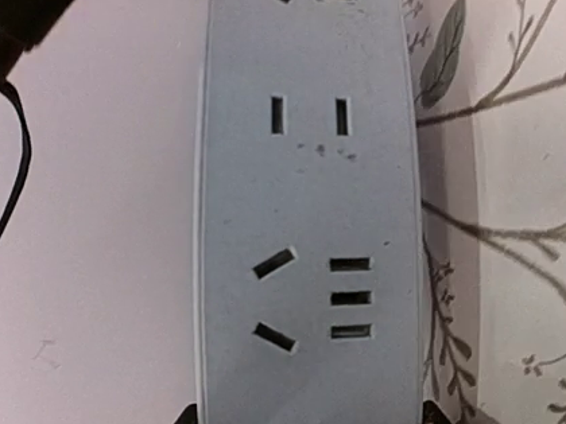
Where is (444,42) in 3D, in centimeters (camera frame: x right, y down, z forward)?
(4.0, -4.3, 10.5)

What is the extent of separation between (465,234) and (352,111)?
38mm

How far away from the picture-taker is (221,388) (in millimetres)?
81

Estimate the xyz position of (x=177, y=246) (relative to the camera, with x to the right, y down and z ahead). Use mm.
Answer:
(-119, 40, 508)

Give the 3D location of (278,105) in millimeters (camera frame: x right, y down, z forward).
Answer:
(-1, -20, 87)

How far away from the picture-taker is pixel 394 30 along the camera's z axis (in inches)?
3.59

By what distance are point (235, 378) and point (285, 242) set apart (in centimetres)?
2.7

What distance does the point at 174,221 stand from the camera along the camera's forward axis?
0.51m

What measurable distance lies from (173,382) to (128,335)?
7.9cm

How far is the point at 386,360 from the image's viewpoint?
8.4 centimetres

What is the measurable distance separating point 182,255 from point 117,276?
79 mm

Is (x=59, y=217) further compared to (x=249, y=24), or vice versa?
(x=59, y=217)

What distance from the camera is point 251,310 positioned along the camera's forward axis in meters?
0.08

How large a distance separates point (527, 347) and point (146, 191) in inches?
18.35

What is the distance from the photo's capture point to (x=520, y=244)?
0.259 ft

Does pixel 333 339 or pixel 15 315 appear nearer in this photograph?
pixel 333 339

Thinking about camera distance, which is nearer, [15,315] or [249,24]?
[249,24]

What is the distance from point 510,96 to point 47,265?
0.51 metres

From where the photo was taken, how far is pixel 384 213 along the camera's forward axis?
0.09 meters

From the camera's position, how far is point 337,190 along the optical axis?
8.6cm

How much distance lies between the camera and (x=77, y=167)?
474 mm
